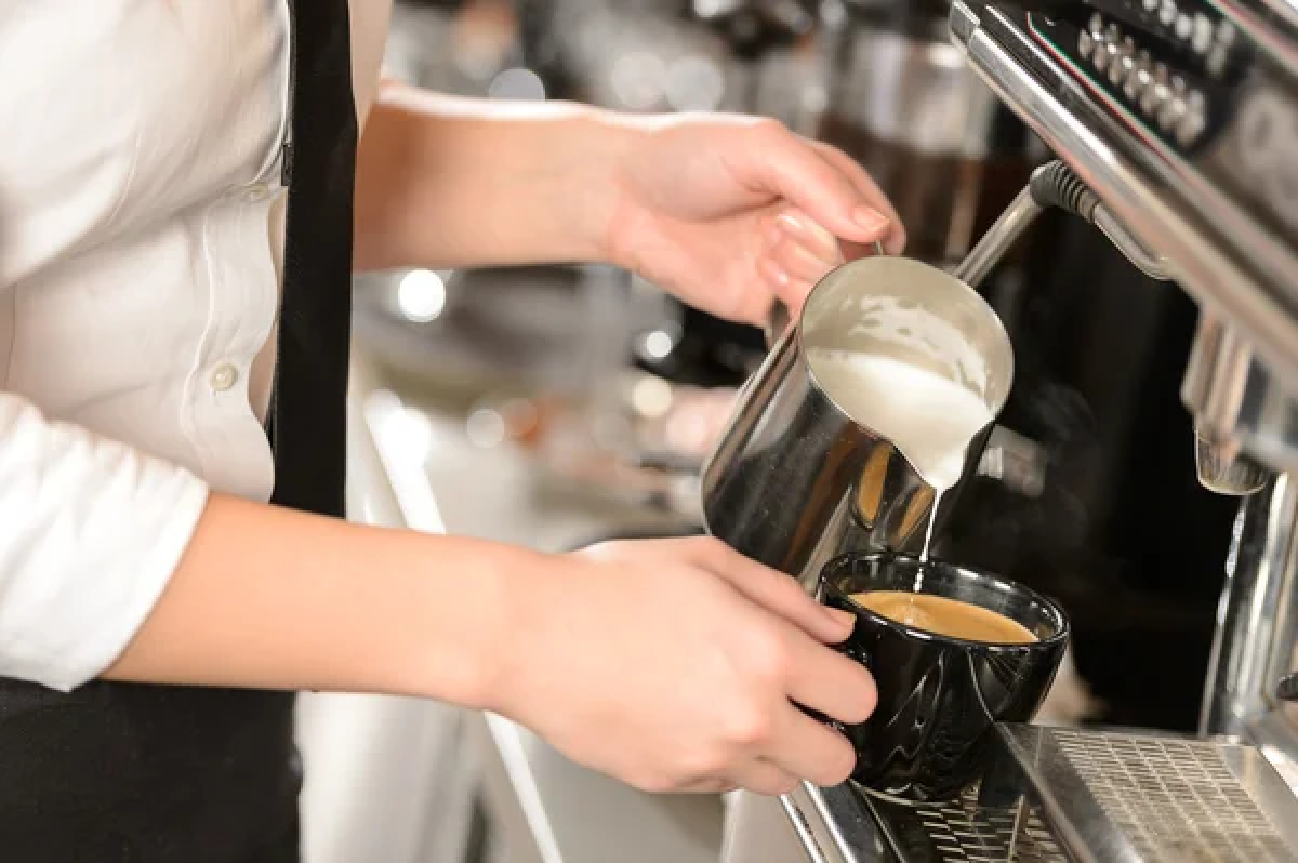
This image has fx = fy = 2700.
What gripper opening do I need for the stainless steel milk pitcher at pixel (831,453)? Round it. 7 centimeters
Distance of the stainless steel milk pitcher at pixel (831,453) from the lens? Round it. 83 centimeters
